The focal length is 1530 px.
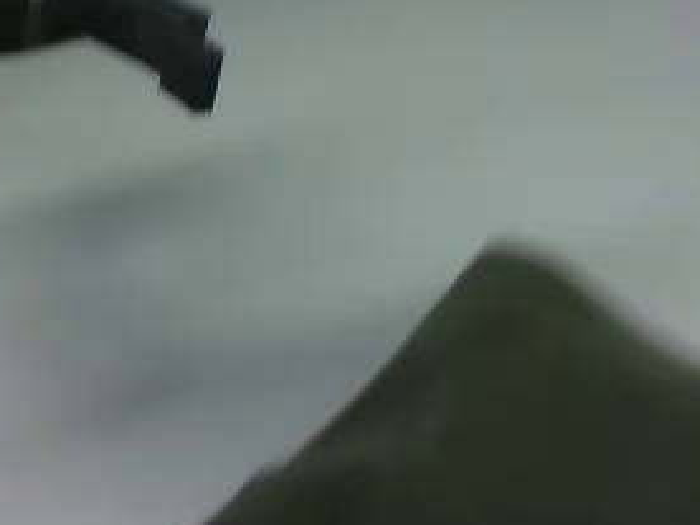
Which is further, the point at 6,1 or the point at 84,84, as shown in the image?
the point at 84,84

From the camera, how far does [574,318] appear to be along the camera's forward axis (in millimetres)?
525

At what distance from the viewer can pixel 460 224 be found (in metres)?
0.59

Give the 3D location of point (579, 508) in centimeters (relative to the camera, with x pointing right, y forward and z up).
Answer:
(6.5, 44.5, -6.9)

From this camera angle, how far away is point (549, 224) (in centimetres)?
58.6

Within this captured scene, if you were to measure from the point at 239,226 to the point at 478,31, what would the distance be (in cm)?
19.5

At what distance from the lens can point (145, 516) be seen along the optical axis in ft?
1.56

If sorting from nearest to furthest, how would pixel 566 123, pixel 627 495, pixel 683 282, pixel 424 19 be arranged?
pixel 627 495 < pixel 683 282 < pixel 566 123 < pixel 424 19

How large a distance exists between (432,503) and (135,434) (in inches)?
4.46

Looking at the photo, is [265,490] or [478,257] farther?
[478,257]

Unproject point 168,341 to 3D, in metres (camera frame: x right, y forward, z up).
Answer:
(-0.065, 0.554, -0.028)

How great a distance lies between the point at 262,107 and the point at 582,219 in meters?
0.19

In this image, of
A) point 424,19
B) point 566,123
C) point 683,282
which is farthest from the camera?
point 424,19

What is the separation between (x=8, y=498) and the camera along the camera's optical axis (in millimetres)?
492

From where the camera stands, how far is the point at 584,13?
74.7cm

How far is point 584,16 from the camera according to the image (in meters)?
0.74

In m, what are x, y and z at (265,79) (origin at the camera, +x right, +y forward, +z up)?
(-0.041, 0.735, 0.088)

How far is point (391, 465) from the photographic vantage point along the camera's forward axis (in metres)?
0.47

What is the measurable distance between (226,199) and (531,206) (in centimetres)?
12.8

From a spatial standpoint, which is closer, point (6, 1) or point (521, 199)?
point (6, 1)

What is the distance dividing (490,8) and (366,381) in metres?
0.31

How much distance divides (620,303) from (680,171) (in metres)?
0.09

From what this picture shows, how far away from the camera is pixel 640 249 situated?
563 mm
